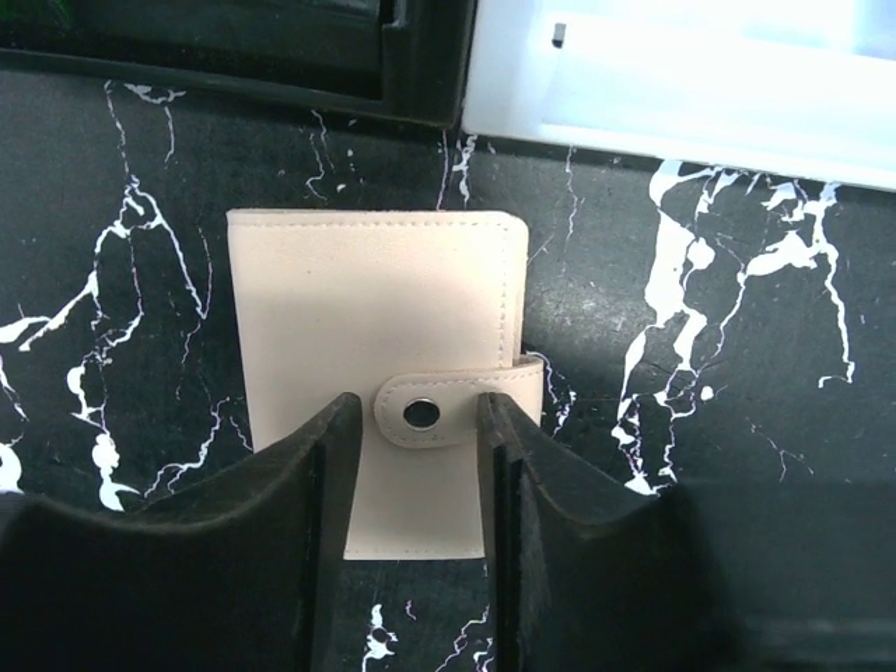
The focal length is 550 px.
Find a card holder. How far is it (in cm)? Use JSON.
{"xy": [394, 308], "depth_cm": 14.3}
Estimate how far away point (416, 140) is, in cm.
14.4
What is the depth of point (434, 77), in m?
0.100
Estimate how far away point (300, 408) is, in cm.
15.2
